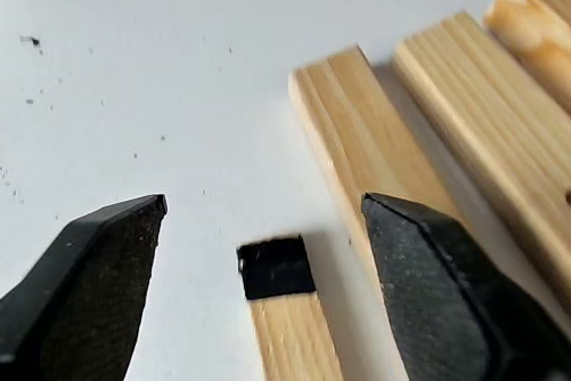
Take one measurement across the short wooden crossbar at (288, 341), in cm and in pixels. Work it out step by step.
True span ~ 2.5 cm
Endpoints: (261, 349), (328, 332)
Span in pixels = sqrt((328 - 261)**2 + (349 - 332)**2) = 69 px
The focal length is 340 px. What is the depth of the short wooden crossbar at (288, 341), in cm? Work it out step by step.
Distance from the camera = focal length * true span / span in pixels = 340 * 2.5 / 69 = 12.3 cm
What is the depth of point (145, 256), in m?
0.089
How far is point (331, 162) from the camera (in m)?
0.149
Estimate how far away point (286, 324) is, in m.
0.126
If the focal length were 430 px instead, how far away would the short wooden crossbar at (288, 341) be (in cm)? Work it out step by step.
Distance from the camera = focal length * true span / span in pixels = 430 * 2.5 / 69 = 15.6 cm
